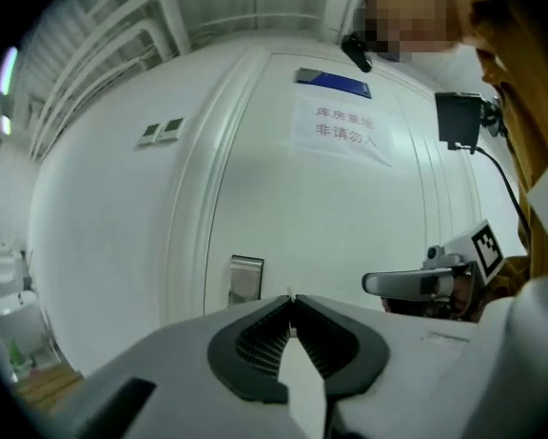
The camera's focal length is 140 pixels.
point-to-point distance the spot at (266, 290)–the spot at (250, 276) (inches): 2
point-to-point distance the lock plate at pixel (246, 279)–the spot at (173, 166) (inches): 14
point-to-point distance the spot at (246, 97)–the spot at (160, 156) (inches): 13
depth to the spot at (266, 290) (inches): 11
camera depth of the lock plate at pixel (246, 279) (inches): 11
